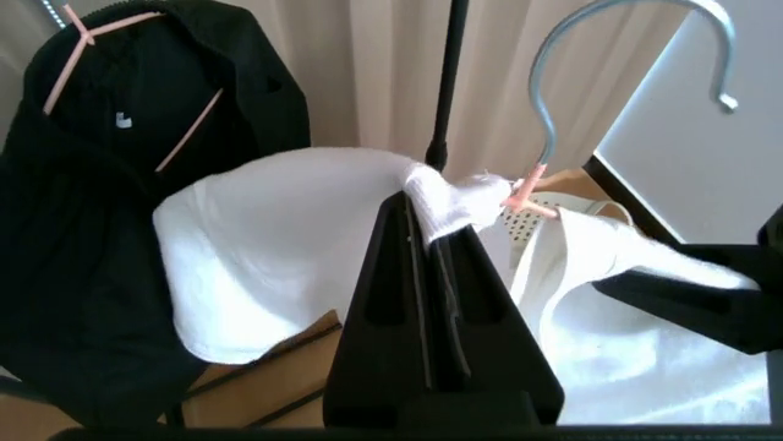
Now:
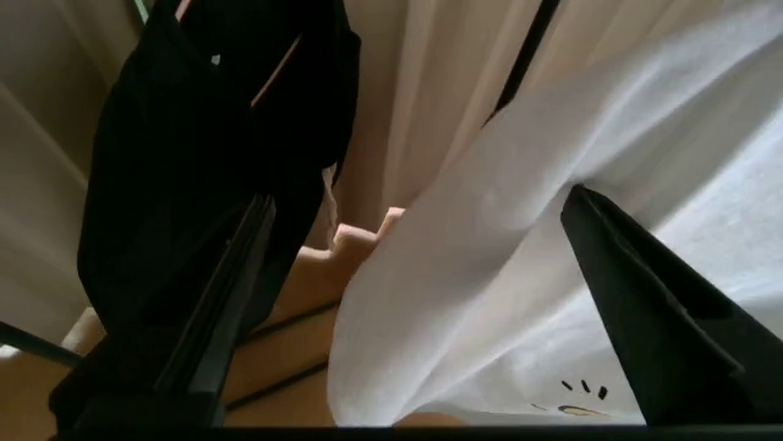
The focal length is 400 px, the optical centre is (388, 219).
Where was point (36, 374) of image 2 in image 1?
[48, 414]
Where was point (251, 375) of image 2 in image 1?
[252, 406]
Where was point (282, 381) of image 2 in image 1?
[281, 411]
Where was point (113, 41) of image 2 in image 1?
hidden
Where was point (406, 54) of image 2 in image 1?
[361, 87]
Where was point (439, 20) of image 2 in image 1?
[387, 53]
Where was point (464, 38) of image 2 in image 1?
[416, 67]
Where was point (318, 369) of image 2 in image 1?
[317, 397]
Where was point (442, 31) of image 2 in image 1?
[392, 62]
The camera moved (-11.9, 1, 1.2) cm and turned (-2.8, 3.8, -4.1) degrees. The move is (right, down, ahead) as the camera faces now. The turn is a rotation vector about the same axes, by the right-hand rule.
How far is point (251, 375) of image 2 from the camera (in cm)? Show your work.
Same point in image 1: (252, 406)
Lens distortion: small
With the camera's turn undone = (252, 406) rotated by (2.8, -3.8, 4.1) degrees = (212, 376)
Shift in x = 212 - 251 = -39 px
Pixels from centre = 212 - 388 = -176 px
Depth = (focal length * move right - pixels from centre * move ahead) / shift = (400 * (-11.9) - (-176) * 1.2) / (-39) = (-4760 - (-211.2)) / (-39) = -4548.8 / (-39) = 116.6 cm
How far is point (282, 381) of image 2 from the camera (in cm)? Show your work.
Same point in image 1: (281, 411)
Lens distortion: small
With the camera's turn undone = (281, 411) rotated by (2.8, -3.8, 4.1) degrees = (242, 382)
Shift in x = 242 - 282 = -40 px
Pixels from centre = 242 - 388 = -146 px
Depth = (focal length * move right - pixels from centre * move ahead) / shift = (400 * (-11.9) - (-146) * 1.2) / (-40) = (-4760 - (-175.2)) / (-40) = -4584.8 / (-40) = 114.6 cm
